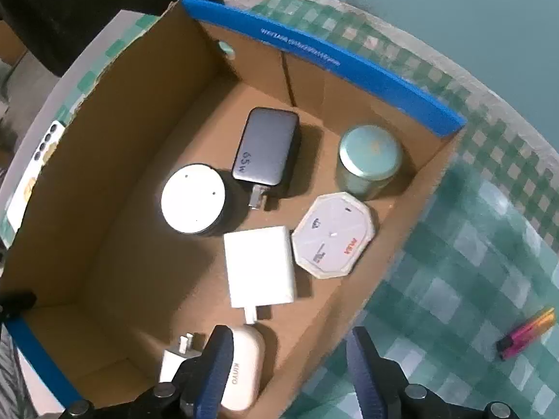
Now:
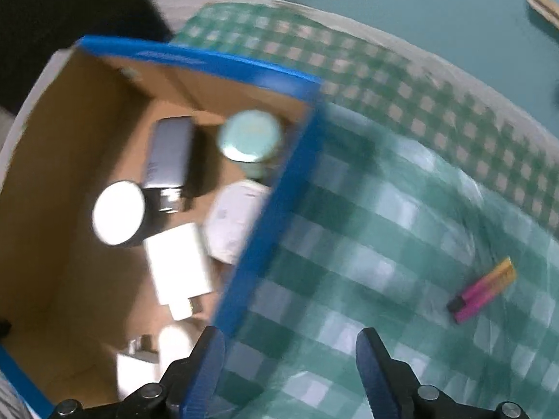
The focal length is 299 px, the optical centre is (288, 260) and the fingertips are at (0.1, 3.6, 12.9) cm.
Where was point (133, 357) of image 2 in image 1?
[181, 356]
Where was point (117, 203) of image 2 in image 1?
[194, 188]
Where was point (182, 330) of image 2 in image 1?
[248, 335]
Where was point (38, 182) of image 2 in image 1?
[100, 146]
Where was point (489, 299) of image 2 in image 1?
[529, 342]
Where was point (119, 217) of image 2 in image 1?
[195, 203]
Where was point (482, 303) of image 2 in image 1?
[524, 345]
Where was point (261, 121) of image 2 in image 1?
[381, 138]
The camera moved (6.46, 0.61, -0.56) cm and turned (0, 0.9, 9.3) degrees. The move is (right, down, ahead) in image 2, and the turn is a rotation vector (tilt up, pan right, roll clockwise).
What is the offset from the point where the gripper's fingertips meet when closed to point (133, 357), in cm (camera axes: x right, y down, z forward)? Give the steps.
In image 1: (181, 356)
Lens distortion: too large to triangulate
Estimated depth ~ 23.1 cm
Right of the camera ~ -13.9 cm
Down from the camera ~ 8.7 cm
Offset = (right, down, depth) - fingertips = (-13.9, 8.7, 23.1) - (0.1, 3.6, 12.9) = (-14.0, 5.1, 10.2) cm
Between the fingers? no
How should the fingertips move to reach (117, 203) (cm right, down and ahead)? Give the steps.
In image 1: (194, 188)
Lens distortion: too large to triangulate
Estimated depth ~ 23.1 cm
Right of the camera ~ -15.2 cm
Down from the camera ~ -5.0 cm
Offset = (right, down, depth) - fingertips = (-15.2, -5.0, 23.1) - (0.1, 3.6, 12.9) = (-15.3, -8.6, 10.2) cm
Between the fingers? no
